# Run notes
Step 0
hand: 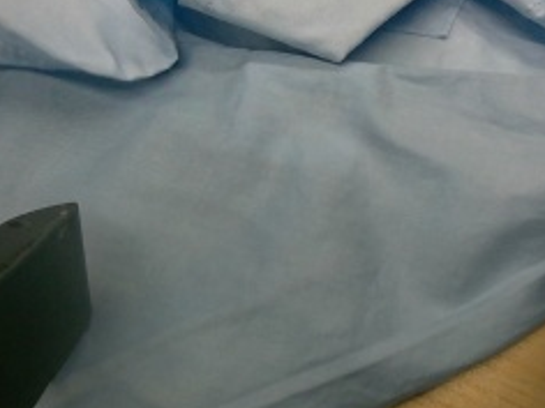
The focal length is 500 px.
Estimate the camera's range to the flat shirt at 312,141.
~0.100 m
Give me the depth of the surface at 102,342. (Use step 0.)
~0.086 m
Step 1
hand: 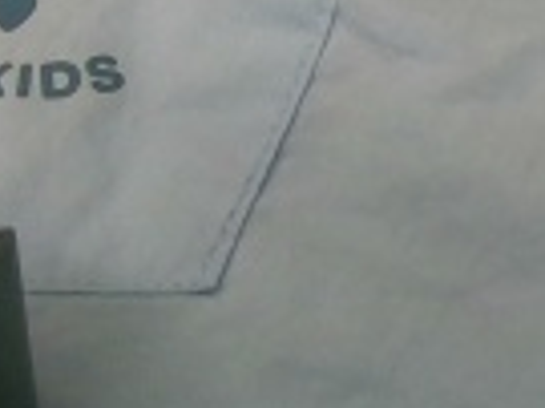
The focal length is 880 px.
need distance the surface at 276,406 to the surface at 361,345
~0.011 m
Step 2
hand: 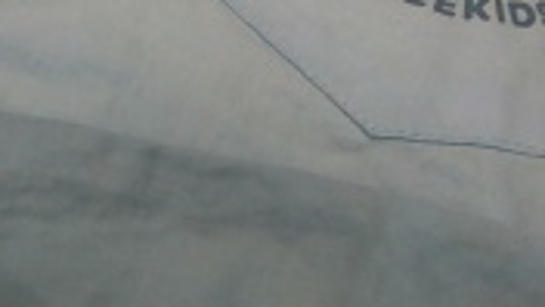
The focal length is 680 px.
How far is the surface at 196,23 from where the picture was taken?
~0.123 m
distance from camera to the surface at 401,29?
~0.125 m
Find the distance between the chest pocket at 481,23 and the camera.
~0.127 m
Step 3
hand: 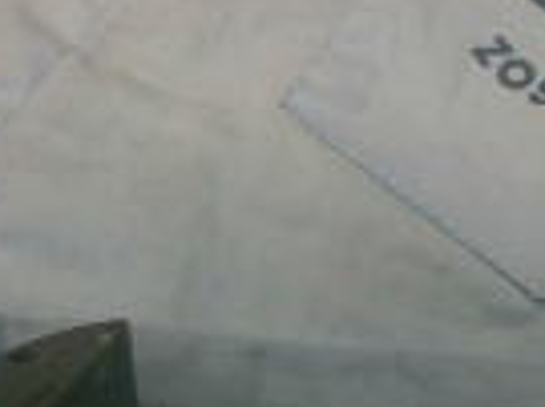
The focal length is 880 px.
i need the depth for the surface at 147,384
~0.106 m
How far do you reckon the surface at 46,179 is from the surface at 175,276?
~0.024 m
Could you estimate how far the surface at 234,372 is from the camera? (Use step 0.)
~0.082 m
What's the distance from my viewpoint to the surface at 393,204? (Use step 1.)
~0.105 m
